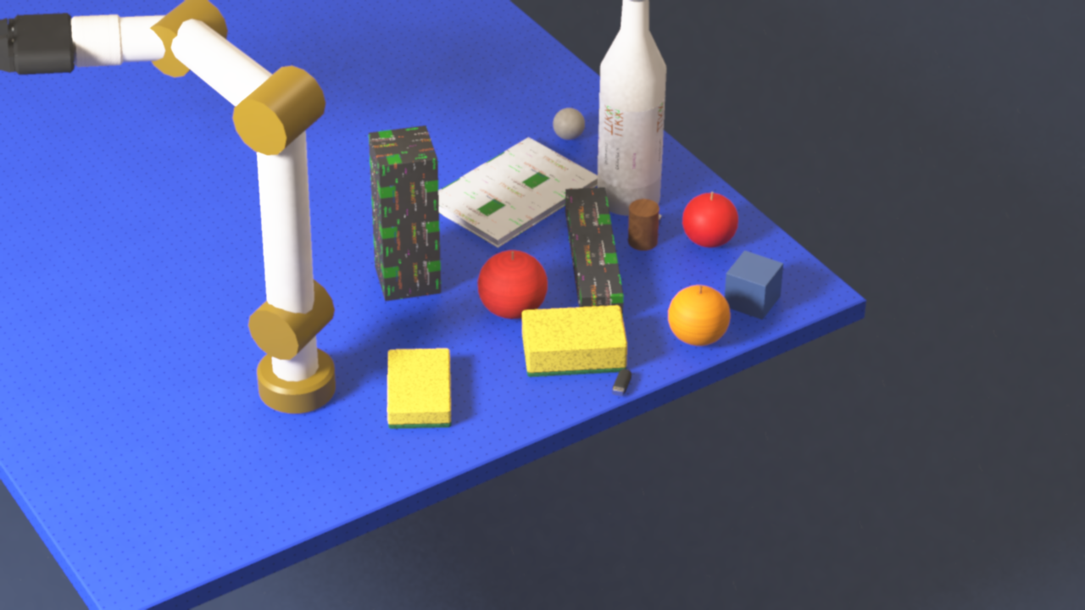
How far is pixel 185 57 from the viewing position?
2.550m

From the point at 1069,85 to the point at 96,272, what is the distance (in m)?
2.108

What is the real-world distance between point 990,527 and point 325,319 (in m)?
1.238

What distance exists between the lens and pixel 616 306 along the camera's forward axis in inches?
104.19

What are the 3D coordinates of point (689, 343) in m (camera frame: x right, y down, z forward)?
(0.163, 0.043, 2.637)

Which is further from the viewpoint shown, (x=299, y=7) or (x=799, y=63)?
(x=799, y=63)

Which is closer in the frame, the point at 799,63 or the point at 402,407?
the point at 402,407

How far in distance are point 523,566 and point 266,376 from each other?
0.835 m

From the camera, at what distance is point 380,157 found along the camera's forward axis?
102.58 inches

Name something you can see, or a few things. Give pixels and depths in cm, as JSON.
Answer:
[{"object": "block", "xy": [753, 285], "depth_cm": 266.8}, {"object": "ball", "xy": [569, 124], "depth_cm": 293.7}]

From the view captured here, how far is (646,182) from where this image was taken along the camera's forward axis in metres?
2.818

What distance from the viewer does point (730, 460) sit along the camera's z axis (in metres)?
3.464

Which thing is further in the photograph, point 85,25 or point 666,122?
point 666,122

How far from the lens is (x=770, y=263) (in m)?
2.693

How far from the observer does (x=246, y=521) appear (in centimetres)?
243.2

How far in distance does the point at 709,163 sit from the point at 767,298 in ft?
4.529

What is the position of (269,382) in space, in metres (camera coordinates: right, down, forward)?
(-0.293, 0.083, 2.548)

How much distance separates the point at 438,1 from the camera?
3217mm
